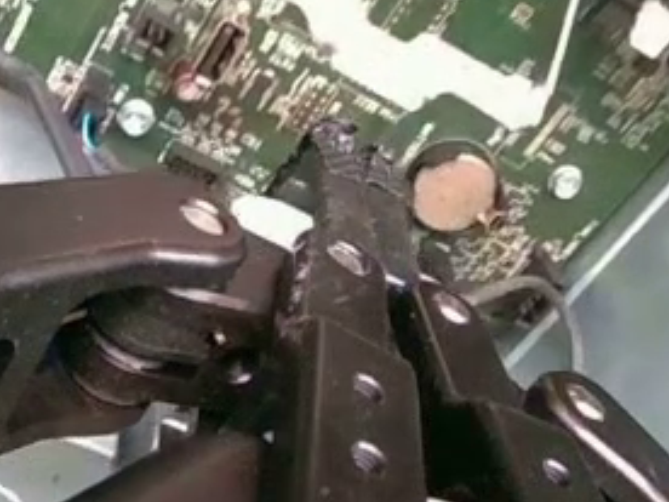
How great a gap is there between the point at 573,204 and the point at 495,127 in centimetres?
3.0

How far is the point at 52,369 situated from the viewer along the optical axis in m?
0.106

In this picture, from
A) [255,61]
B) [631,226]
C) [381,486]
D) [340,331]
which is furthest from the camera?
[631,226]

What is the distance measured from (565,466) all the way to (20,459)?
0.310 feet

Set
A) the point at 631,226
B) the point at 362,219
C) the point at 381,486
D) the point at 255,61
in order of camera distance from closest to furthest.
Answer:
the point at 381,486
the point at 362,219
the point at 255,61
the point at 631,226

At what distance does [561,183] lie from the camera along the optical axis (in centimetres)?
22.9

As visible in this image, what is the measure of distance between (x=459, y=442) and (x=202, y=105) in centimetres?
12.7

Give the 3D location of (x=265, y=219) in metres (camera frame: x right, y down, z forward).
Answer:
(-0.010, -0.004, 0.135)

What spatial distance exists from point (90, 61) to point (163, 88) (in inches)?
0.64

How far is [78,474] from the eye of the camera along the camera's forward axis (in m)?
0.156

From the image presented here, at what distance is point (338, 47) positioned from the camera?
0.677 feet

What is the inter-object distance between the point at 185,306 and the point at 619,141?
0.146 metres

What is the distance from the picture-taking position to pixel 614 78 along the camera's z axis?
0.217 m

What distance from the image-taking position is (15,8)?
0.637ft

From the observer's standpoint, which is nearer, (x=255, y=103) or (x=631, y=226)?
(x=255, y=103)

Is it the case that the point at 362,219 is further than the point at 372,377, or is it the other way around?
the point at 362,219

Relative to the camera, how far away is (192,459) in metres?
0.081

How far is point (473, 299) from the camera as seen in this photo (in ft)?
0.741

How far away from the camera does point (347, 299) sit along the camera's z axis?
0.376 feet

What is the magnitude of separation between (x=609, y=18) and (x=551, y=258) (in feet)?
0.228

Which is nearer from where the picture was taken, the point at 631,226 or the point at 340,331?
the point at 340,331

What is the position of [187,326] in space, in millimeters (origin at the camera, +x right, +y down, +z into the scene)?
(-17, 9, 112)

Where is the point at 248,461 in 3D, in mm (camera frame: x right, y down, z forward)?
(-8, 18, 83)
